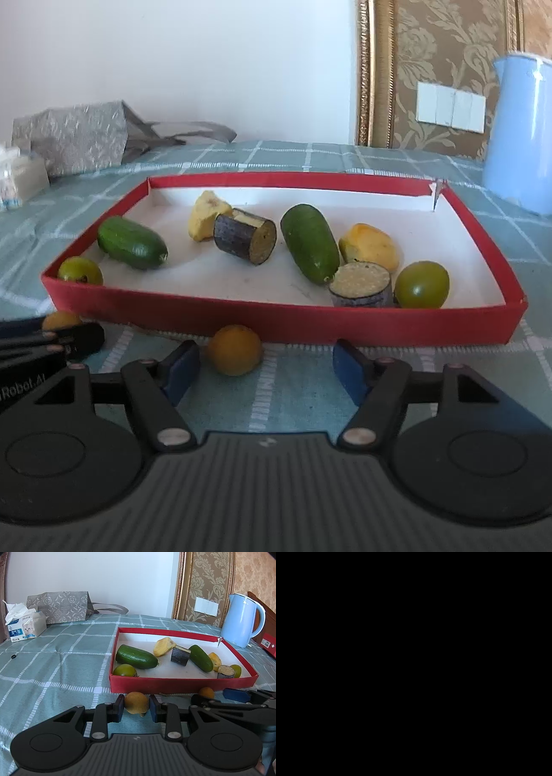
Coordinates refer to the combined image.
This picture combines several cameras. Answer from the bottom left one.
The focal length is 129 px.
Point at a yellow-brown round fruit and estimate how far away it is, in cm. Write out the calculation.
Pixel: (136, 703)
Edges: (136, 692), (136, 714)
Apparent size = 714 - 692 = 22 px
True size: about 2.5 cm
Distance from the camera = focal length * true size / apparent size = 129 * 2.5 / 22 = 14.7 cm
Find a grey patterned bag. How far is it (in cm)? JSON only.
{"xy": [60, 605], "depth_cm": 39.2}
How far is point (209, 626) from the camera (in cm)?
58.2
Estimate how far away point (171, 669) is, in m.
0.237
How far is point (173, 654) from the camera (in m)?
0.238
